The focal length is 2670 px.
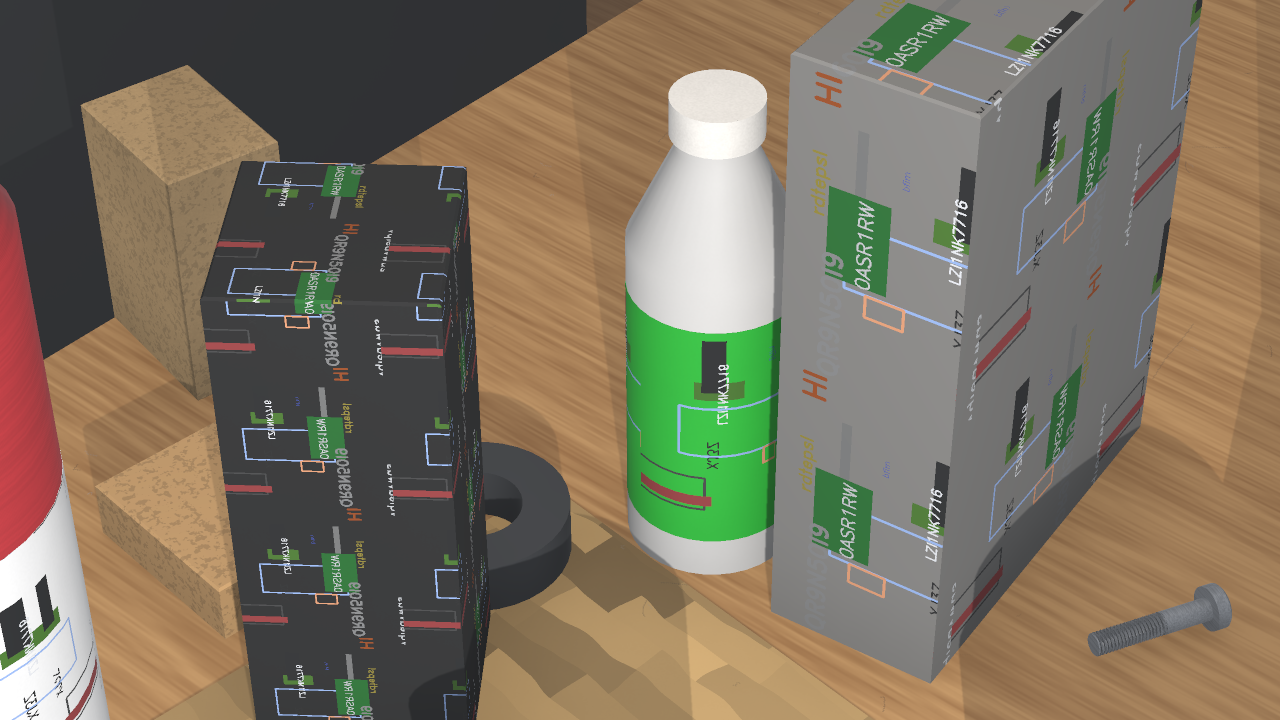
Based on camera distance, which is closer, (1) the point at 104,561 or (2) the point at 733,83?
(2) the point at 733,83

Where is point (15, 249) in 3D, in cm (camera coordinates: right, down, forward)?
(-15.1, -2.7, 64.4)

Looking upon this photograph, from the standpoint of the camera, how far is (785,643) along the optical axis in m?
0.866

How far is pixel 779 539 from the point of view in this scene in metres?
0.855

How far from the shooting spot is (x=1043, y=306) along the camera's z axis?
2.673 feet

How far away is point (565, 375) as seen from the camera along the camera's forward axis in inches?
38.41

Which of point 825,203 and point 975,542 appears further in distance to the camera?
point 975,542

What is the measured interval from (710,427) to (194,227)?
0.201 metres

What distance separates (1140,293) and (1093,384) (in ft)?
0.118

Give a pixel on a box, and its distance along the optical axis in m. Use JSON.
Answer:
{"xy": [167, 205], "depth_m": 0.913}

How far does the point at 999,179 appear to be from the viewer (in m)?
0.745

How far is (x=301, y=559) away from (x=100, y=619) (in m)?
0.133

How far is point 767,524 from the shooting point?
2.909 feet

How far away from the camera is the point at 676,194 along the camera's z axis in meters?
0.816

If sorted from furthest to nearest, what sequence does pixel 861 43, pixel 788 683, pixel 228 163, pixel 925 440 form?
pixel 228 163, pixel 788 683, pixel 925 440, pixel 861 43

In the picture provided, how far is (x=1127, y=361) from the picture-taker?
2.983 feet

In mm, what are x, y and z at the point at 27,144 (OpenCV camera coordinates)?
(-293, -103, 1277)

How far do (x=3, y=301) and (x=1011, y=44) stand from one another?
0.942 ft
